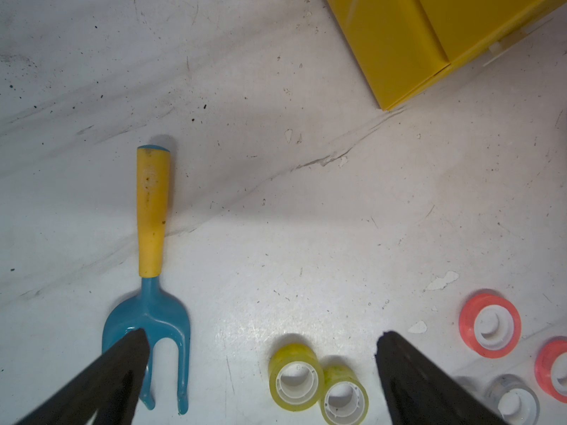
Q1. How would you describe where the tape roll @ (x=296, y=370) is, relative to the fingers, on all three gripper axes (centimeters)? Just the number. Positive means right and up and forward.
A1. (2.8, -13.5, 7.1)

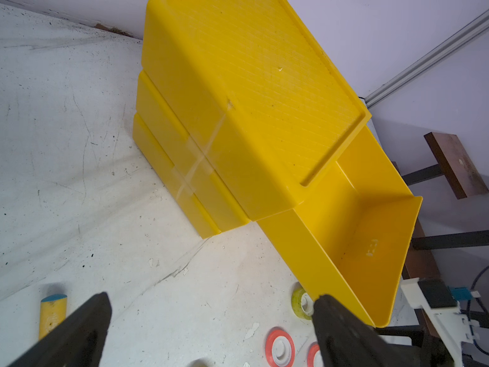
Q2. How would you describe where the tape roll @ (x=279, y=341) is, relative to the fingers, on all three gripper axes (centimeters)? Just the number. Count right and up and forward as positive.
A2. (10.9, -29.2, 14.6)

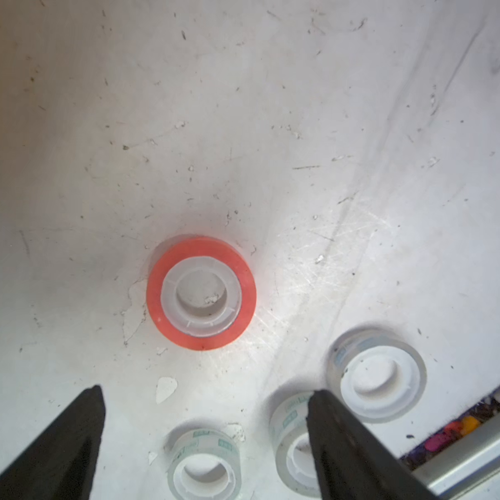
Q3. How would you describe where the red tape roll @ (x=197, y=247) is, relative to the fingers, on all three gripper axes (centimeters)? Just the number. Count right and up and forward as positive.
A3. (-0.6, 2.5, 6.1)

